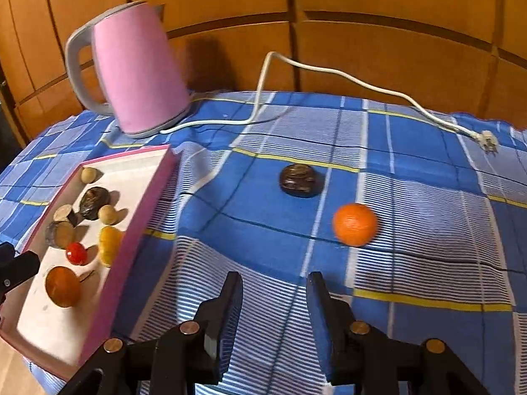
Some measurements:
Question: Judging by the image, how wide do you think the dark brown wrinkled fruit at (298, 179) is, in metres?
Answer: 0.038 m

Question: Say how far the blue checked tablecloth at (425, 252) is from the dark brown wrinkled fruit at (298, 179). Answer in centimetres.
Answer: 14.9 cm

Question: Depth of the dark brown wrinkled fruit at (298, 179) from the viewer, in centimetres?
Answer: 26.7 cm

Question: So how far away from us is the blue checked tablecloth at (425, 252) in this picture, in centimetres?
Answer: 21.3 cm

